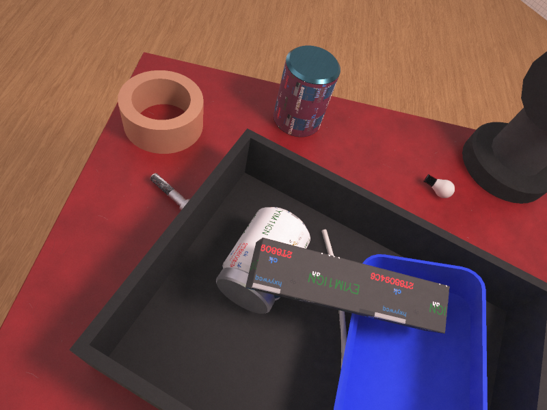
How far into the scene is the bulb @ (440, 186), counting from the camera?

Around 0.561 m

distance camera the bolt @ (169, 190)

Around 0.494 m

Find how much deeper the surface at (489, 350) is than the surface at (63, 366) in this image.

Around 0.076 m

please estimate depth for the box @ (347, 285)

Around 0.372 m

In this picture, how far from the camera is the surface at (422, 225)?

Around 0.453 m

Is the surface at (255, 170) more distant from the camera than 1 m? Return a boolean.

False

If I'm looking through this camera, how far away is the surface at (419, 387)?

Around 0.396 m

